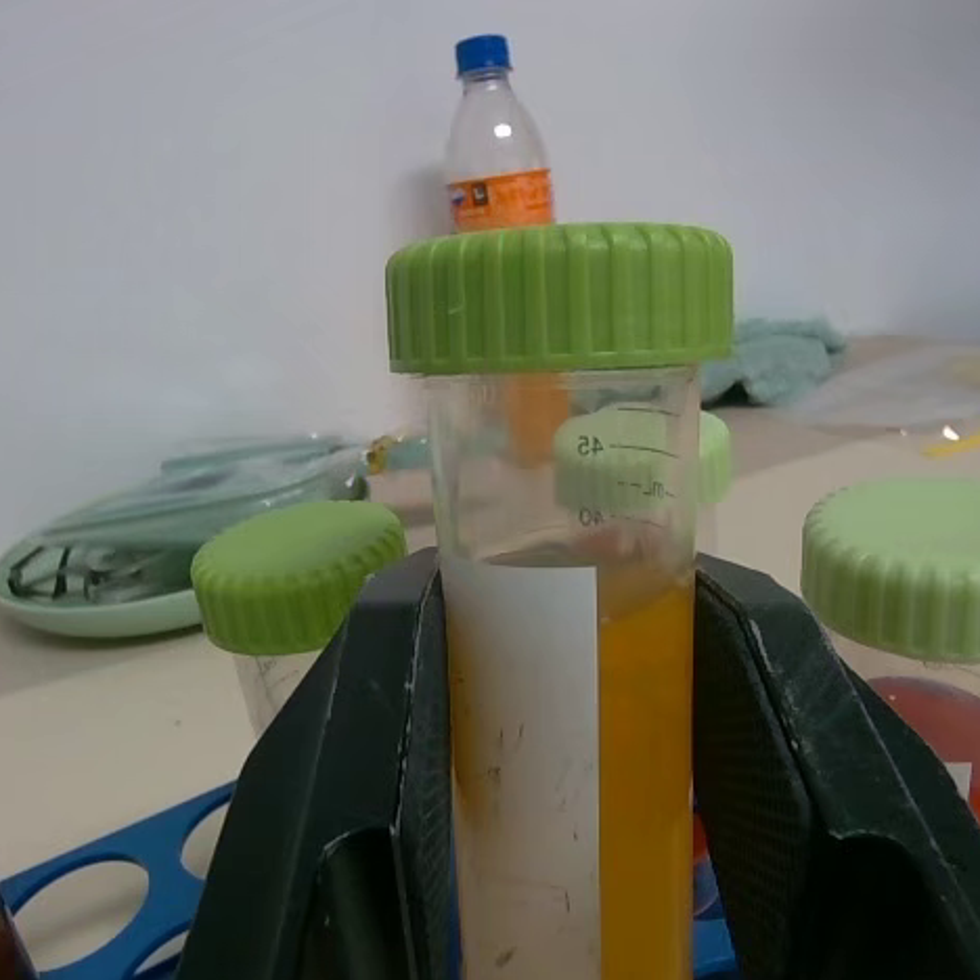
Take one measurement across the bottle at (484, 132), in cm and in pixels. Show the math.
True span ≈ 5.1 cm
Edges: (450, 137), (535, 126)
Apparent span = √((535 − 450)² + (137 − 126)²) = 86 px
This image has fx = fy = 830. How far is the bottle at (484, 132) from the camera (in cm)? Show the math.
Distance from the camera = focal length × true span / apparent span = 830 × 5.1 / 86 = 49.2 cm
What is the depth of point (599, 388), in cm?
7.7
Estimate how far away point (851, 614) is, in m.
0.104
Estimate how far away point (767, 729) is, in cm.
6.8
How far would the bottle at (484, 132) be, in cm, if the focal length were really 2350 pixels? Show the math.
Distance from the camera = focal length × true span / apparent span = 2350 × 5.1 / 86 = 139.4 cm
